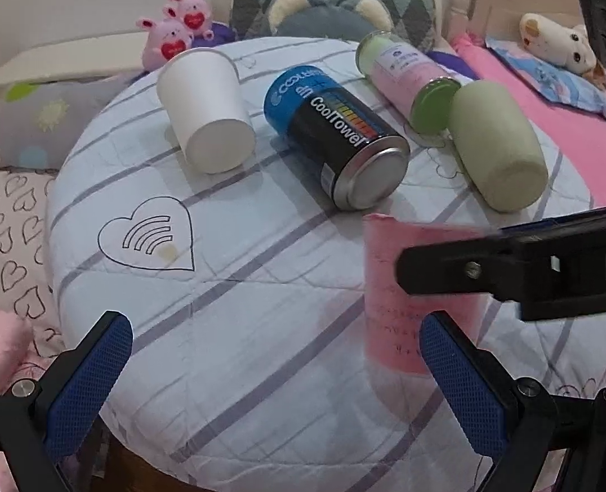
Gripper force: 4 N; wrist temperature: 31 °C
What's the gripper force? 4 N
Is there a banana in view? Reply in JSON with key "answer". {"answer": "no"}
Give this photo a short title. Cups and Cans on Striped Quilting
Report the depth value at the point located at (x=437, y=106). Report lengths in centimetres. Around 29.0cm.
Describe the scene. A round, quilted white surface with grey stripes holds several cups and cans, some lying on their sides. Dark gripper parts with blue pads reach in from the edges near a pink cylindrical object. Pink plush toys and soft bedding are visible in the background.
Quick check: how far is the point located at (x=437, y=106) from the pale green cylinder located at (x=495, y=142)? Report lengths in centimetres. Around 8.1cm.
